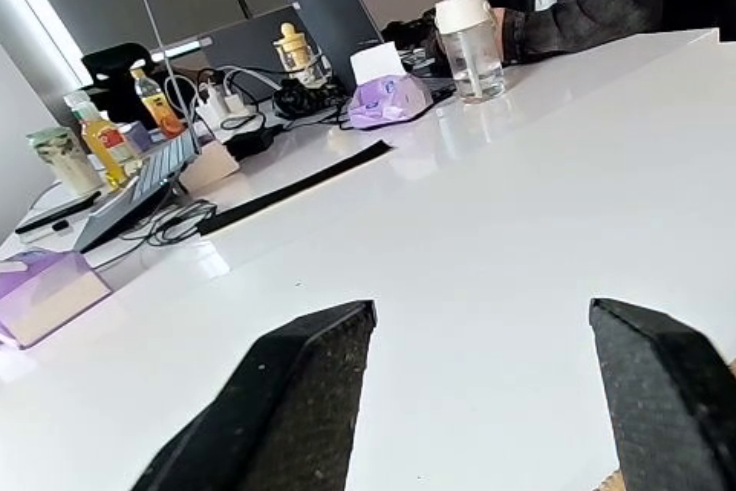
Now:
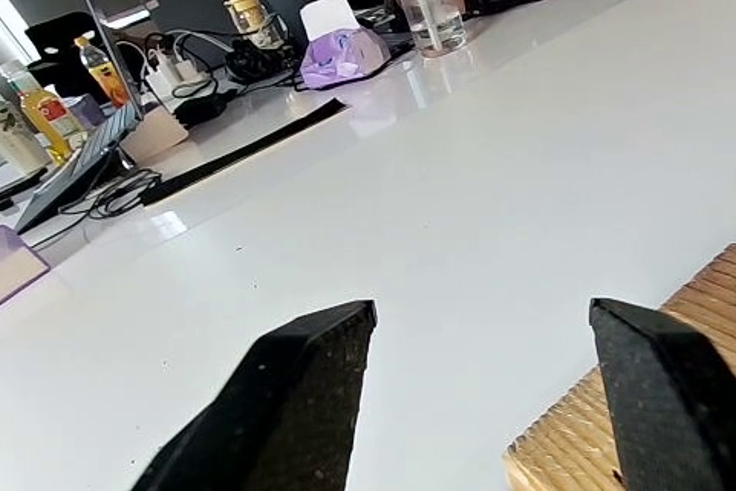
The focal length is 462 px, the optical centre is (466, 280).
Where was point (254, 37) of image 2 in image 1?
[300, 75]
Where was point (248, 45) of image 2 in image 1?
[296, 83]
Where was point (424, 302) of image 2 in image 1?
[482, 348]
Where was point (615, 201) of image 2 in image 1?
[664, 259]
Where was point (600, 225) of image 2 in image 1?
[650, 282]
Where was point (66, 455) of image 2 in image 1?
hidden
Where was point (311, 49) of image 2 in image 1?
[359, 93]
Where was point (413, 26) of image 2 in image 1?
[456, 75]
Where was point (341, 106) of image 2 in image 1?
[387, 148]
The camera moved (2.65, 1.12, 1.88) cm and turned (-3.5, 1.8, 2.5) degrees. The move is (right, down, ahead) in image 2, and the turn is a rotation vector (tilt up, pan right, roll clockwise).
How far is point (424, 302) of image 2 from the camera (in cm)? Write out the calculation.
Same point in image 1: (482, 348)
Lens distortion: small
Without the rotation = (482, 348) rotated by (3.5, -1.8, -2.5) degrees = (470, 319)
Disparity in x = 470 - 424 = 46 px
Pixels from centre = 470 - 466 = 4 px
Depth = (focal length * move right - pixels from centre * move ahead) / disparity = (462 * 2.65 - 4 * 1.88) / 46 = (1224.3 - 7.52) / 46 = 1216.78 / 46 = 26.5 cm
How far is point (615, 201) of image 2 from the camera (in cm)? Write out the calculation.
Same point in image 1: (664, 259)
Lens distortion: small
Without the rotation = (664, 259) rotated by (3.5, -1.8, -2.5) degrees = (646, 223)
Disparity in x = 646 - 615 = 31 px
Pixels from centre = 646 - 466 = 180 px
Depth = (focal length * move right - pixels from centre * move ahead) / disparity = (462 * 2.65 - 180 * 1.88) / 31 = (1224.3 - 338.4) / 31 = 885.9 / 31 = 28.6 cm
